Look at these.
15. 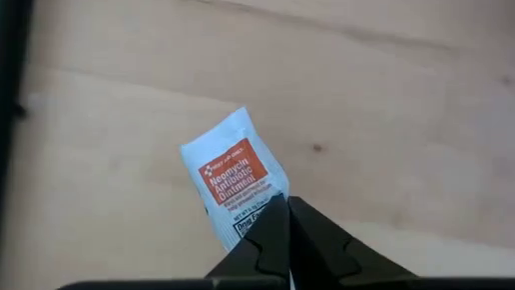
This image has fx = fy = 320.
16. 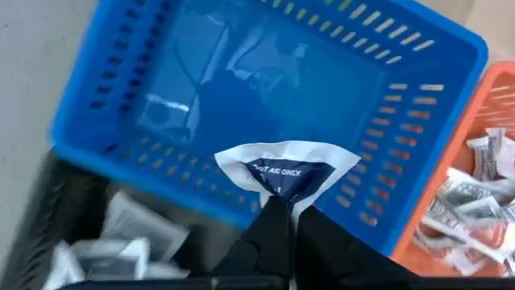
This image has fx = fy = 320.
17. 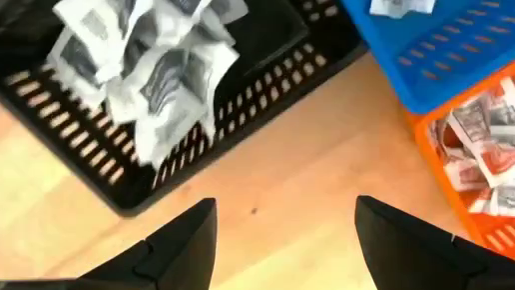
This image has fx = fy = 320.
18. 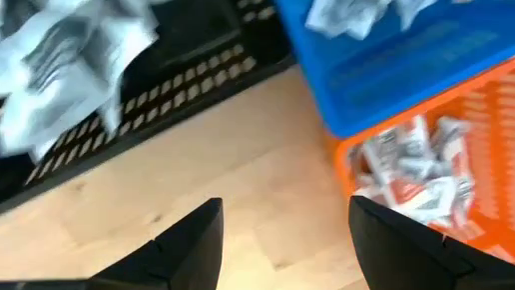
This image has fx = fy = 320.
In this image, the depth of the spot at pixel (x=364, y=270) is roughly 94 mm.
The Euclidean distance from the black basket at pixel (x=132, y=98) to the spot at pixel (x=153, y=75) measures 18 mm.
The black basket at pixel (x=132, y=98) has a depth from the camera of 165 mm.
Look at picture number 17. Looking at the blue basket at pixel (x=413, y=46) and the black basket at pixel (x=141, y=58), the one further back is the blue basket.
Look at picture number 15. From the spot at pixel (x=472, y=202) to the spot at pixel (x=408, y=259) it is 42 mm.
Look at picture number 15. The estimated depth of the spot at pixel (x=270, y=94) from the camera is 154 mm.
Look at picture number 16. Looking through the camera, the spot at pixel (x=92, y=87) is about 135 mm away.
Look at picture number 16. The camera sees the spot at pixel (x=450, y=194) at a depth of 185 mm.
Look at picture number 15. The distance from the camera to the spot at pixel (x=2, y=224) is 154 mm.
